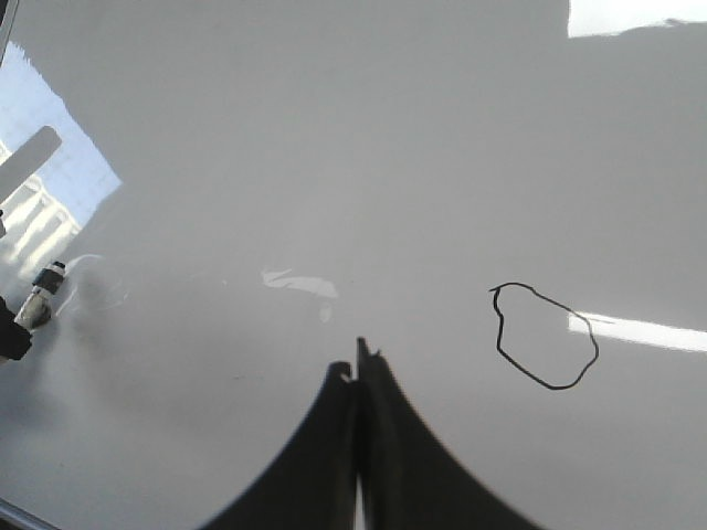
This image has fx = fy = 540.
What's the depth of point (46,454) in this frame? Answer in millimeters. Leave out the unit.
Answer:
595
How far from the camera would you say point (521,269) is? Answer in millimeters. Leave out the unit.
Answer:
422
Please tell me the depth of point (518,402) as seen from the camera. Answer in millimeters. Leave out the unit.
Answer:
404
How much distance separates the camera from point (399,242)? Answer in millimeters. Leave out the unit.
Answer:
469
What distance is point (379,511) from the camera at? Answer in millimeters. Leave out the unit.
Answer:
69
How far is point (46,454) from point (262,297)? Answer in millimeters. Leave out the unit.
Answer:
312
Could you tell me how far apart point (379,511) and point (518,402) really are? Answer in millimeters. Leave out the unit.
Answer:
364
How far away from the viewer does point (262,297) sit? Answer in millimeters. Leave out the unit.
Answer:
517
